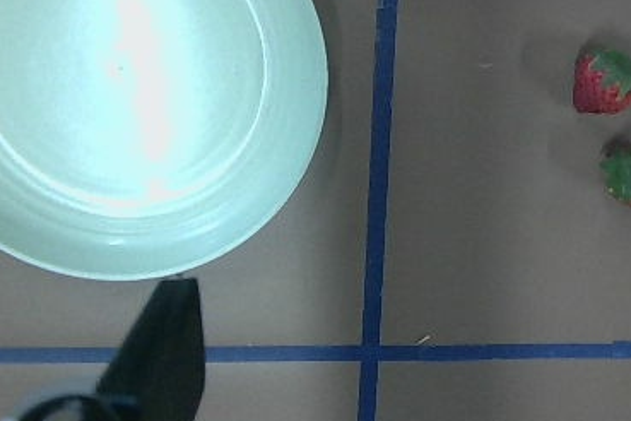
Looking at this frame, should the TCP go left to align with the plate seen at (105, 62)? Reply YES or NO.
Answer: YES.
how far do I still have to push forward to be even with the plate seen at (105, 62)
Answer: 22.0cm.
